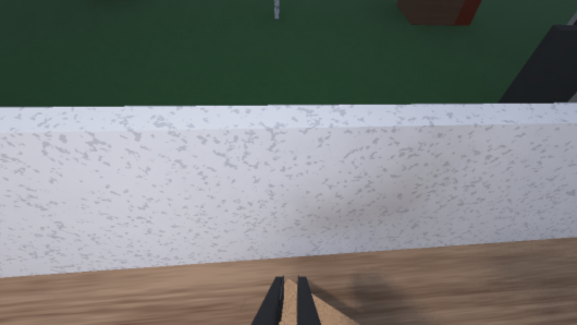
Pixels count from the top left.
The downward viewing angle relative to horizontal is 48 deg.
